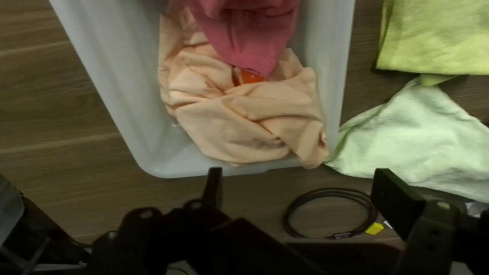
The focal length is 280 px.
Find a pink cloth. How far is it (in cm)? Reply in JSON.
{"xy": [246, 26], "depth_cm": 34.0}
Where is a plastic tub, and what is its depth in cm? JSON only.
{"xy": [111, 26], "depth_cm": 31.9}
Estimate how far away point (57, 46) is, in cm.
37.2
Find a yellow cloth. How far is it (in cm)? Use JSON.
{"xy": [435, 31], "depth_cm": 33.9}
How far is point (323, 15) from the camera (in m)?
0.302
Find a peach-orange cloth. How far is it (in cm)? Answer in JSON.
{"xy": [252, 122], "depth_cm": 33.7}
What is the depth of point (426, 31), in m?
0.345
